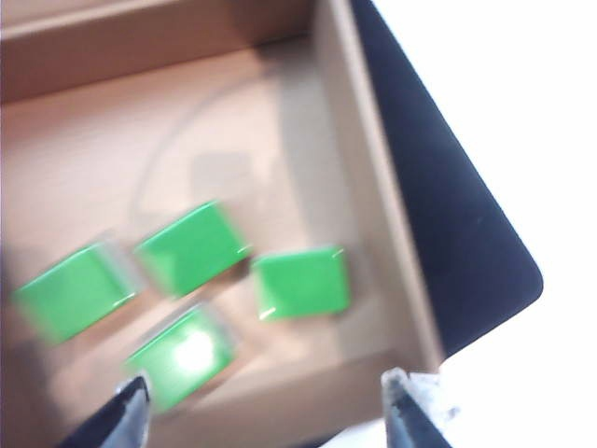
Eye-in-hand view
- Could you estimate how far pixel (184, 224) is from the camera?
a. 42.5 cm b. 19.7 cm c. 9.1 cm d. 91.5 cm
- b.
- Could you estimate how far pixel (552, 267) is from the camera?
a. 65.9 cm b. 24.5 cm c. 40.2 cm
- b.
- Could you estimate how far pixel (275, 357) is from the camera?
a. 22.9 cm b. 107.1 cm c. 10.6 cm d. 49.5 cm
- a.
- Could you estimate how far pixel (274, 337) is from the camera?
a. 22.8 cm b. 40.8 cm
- a.
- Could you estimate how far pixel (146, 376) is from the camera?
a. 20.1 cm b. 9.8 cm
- a.
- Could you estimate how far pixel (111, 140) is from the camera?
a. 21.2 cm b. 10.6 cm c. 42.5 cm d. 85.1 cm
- a.
